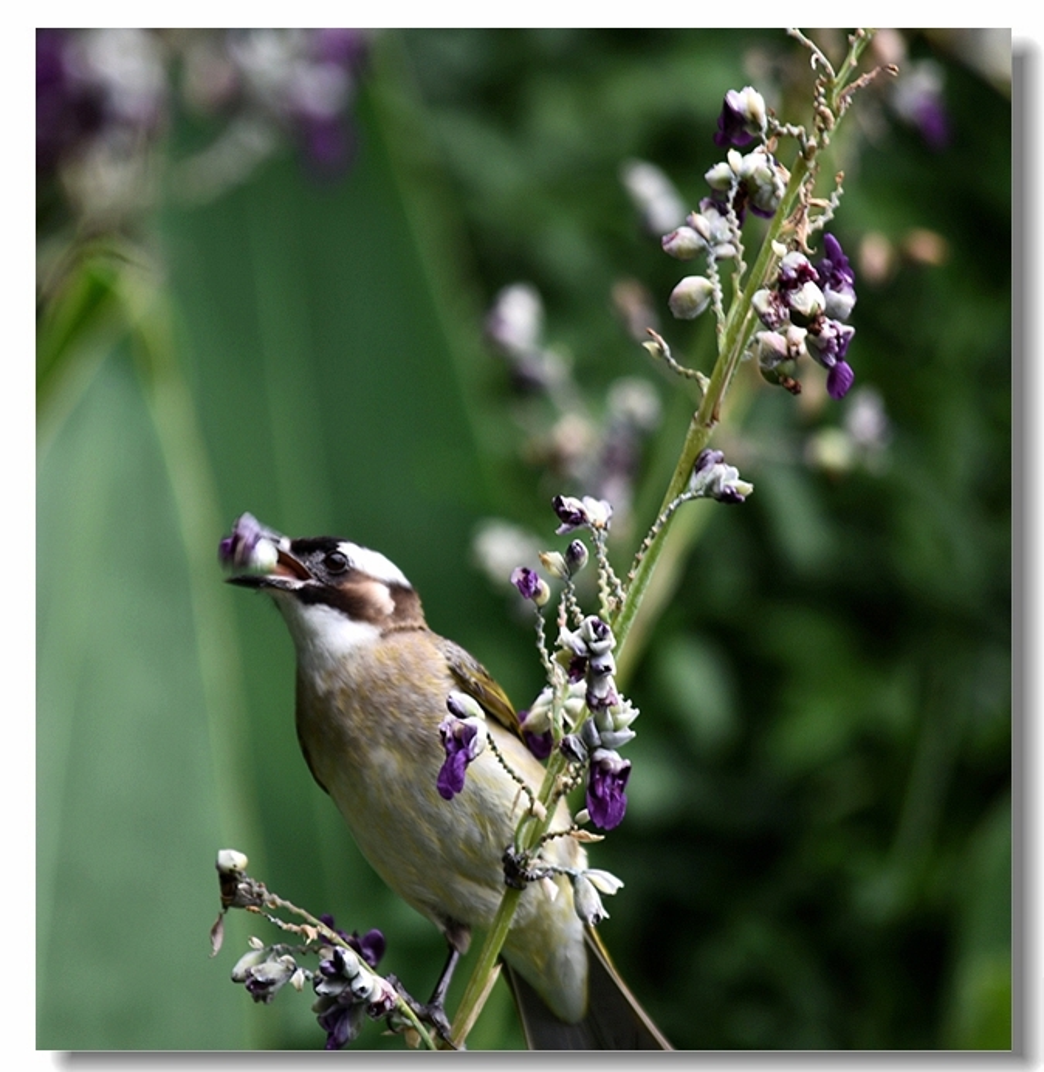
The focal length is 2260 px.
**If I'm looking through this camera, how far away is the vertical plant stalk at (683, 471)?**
approximately 44.7 cm

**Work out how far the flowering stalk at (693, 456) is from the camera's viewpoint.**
approximately 44.5 cm

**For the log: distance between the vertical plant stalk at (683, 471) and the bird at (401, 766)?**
approximately 13.7 cm

